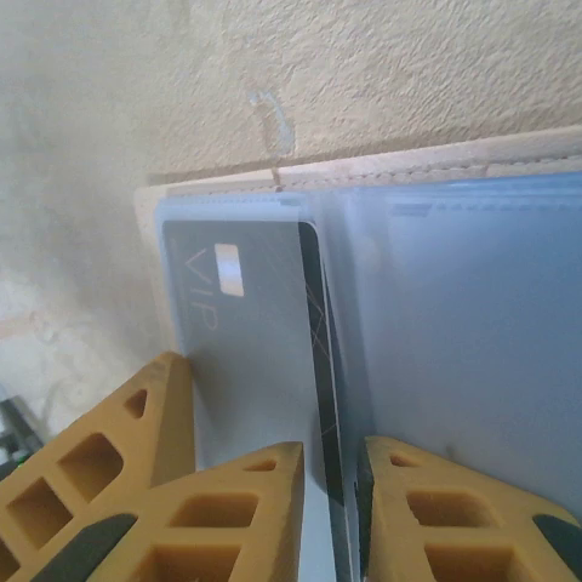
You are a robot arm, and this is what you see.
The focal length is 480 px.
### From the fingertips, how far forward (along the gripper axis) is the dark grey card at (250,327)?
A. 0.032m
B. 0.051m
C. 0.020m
C

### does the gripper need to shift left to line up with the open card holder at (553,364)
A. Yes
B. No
B

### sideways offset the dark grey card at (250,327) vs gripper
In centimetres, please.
1.9cm to the left

